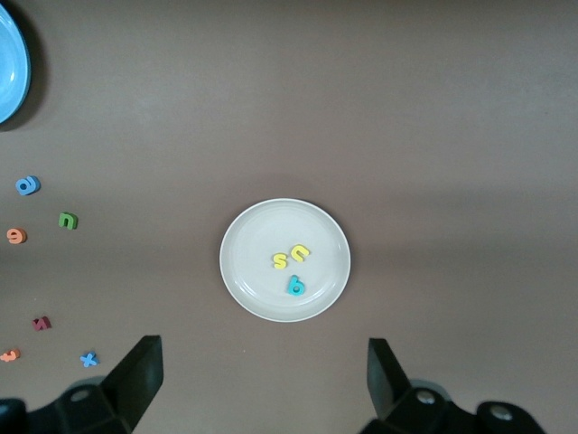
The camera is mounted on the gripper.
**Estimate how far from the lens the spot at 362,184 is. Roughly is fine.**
52 centimeters

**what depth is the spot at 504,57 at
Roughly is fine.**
47 centimeters

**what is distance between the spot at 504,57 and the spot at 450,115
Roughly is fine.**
10 centimeters

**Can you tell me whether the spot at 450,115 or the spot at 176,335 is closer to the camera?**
the spot at 450,115

